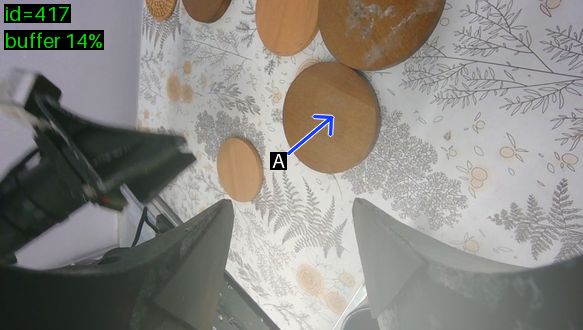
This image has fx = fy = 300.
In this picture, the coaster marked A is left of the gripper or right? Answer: For the coaster marked A, it's right.
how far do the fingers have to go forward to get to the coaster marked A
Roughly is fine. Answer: Roughly 14 centimeters ahead of the tips.
